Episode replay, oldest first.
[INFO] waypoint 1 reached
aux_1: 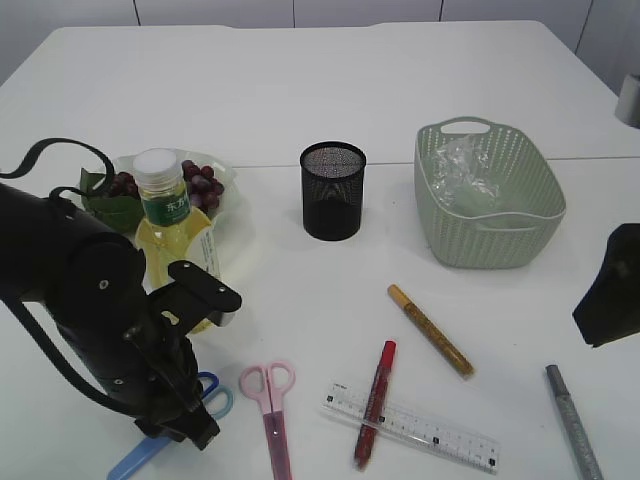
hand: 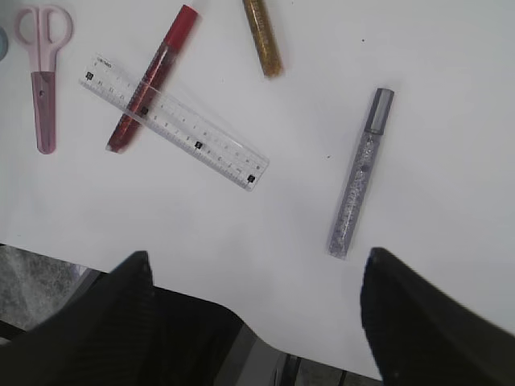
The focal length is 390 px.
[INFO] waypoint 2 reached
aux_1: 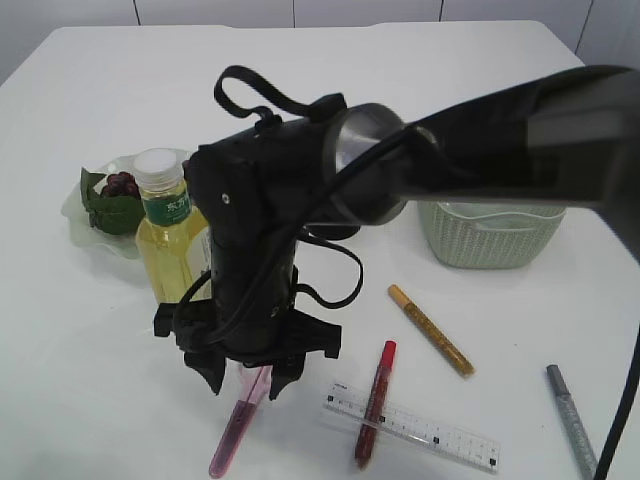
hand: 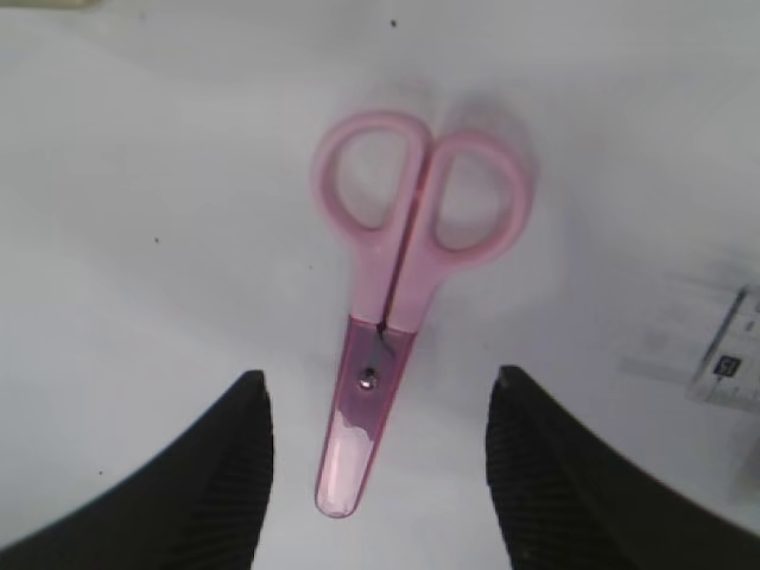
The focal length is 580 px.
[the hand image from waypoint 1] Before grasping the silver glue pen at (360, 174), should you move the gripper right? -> yes
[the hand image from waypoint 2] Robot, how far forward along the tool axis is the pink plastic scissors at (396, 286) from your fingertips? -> Something like 0.038 meters.
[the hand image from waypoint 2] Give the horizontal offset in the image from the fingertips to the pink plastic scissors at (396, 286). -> Maybe 0.006 meters to the right.
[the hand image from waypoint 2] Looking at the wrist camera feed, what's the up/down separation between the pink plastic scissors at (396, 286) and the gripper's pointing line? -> I'd say 0.004 meters up.
